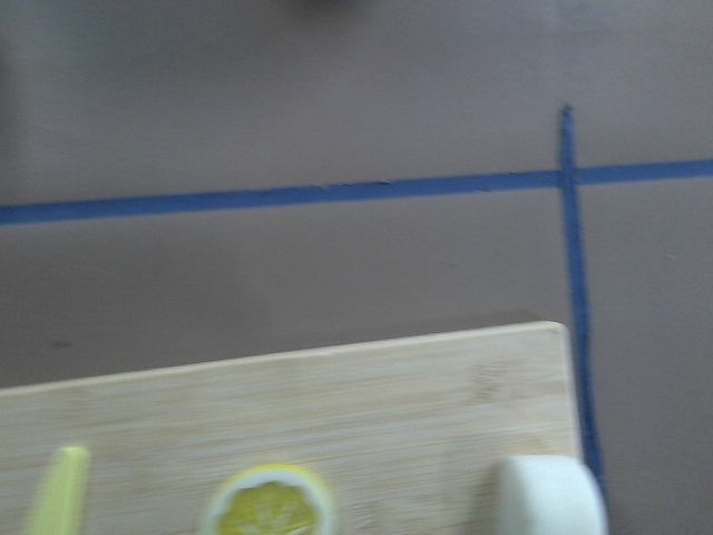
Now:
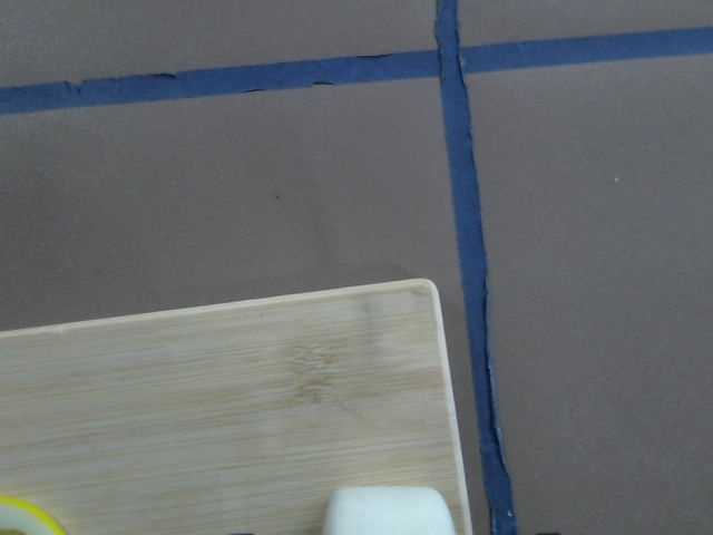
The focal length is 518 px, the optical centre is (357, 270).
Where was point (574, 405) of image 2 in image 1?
[644, 405]
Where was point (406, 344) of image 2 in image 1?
[544, 365]
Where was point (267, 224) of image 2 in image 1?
[448, 283]
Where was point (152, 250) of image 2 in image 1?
[372, 299]
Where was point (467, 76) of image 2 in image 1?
[578, 187]
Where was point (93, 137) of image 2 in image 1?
[333, 223]
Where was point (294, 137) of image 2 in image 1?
[465, 226]
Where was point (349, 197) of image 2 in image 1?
[500, 267]
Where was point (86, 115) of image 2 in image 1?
[328, 208]
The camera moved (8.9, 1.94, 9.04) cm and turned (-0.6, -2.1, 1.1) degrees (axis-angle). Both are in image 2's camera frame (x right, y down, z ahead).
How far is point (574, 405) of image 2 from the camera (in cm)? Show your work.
In image 1: (644, 405)
Lens distortion: small
Without the rotation = (644, 405) rotated by (0.6, 2.1, -1.1) degrees = (671, 396)
Parallax in x = 671 − 574 = 97 px
Pixels from centre = 671 − 357 = 314 px
Depth = (focal length × move right − pixels from centre × move ahead) ÷ parallax = (518 × 8.9 − 314 × 9.04) ÷ 97 = (4610.2 − 2838.56) ÷ 97 = 1771.64 ÷ 97 = 18.3 cm
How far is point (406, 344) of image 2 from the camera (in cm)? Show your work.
In image 1: (544, 365)
Lens distortion: small
Without the rotation = (544, 365) rotated by (0.6, 2.1, -1.1) degrees = (567, 357)
Parallax in x = 567 − 406 = 161 px
Pixels from centre = 567 − 357 = 210 px
Depth = (focal length × move right − pixels from centre × move ahead) ÷ parallax = (518 × 8.9 − 210 × 9.04) ÷ 161 = (4610.2 − 1898.4) ÷ 161 = 2711.8 ÷ 161 = 16.8 cm
